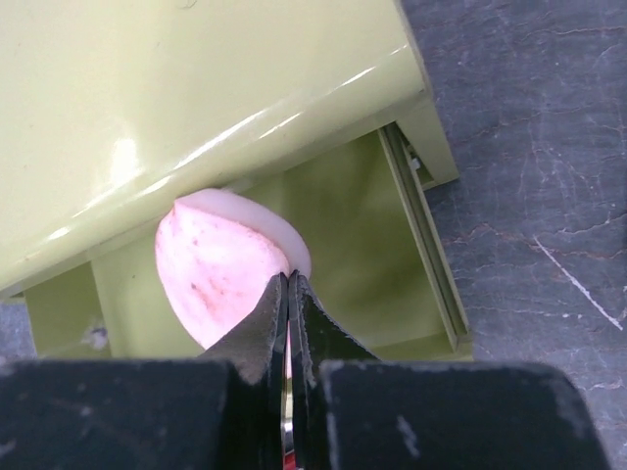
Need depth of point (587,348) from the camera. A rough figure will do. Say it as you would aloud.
Twenty-five centimetres.
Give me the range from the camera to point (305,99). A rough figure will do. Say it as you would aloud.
Fourteen centimetres.
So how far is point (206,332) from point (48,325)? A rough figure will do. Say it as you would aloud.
Fifteen centimetres.
